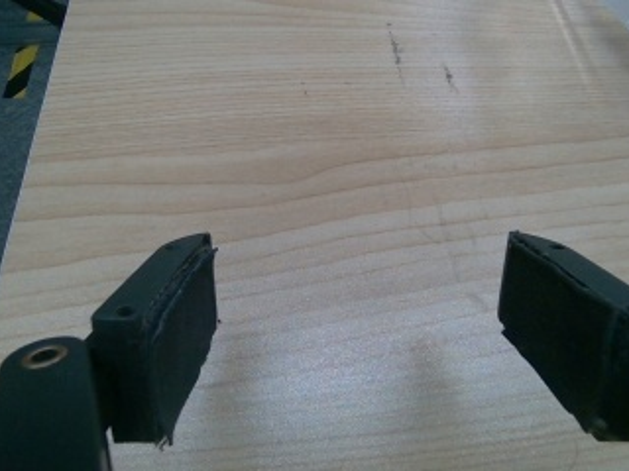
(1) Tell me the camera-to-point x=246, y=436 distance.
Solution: 4.6 inches
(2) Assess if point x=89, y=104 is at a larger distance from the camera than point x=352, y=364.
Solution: Yes
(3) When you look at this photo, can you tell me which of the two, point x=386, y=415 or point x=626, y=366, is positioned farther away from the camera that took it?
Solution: Point x=386, y=415
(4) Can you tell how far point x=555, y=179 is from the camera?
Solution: 6.4 inches
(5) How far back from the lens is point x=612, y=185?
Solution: 6.4 inches
